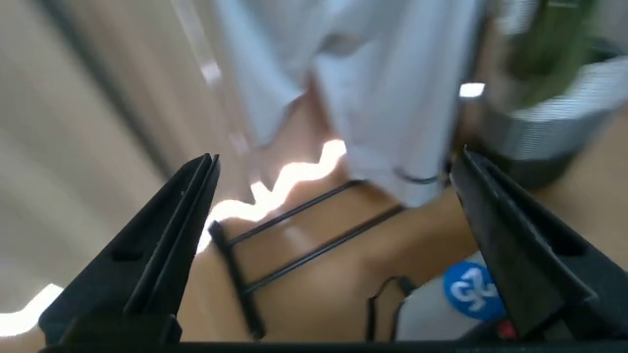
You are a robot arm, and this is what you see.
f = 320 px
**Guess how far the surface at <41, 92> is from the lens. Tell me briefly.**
Approximately 20.7 inches.

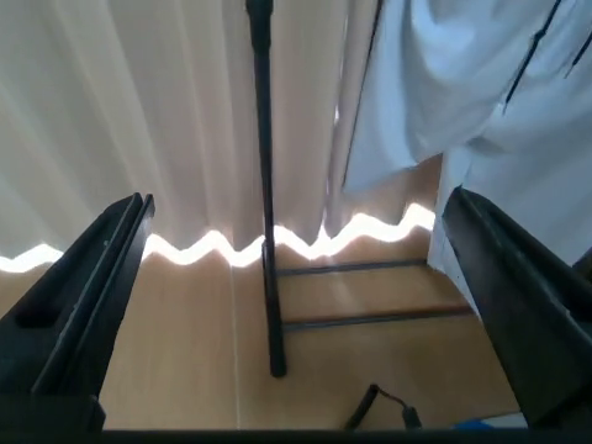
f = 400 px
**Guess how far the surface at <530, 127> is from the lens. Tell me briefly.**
Approximately 20.1 inches.

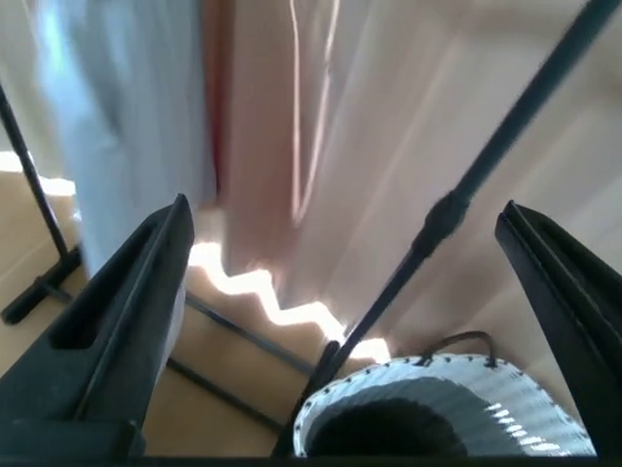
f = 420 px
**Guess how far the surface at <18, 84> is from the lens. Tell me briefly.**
Approximately 32.2 inches.

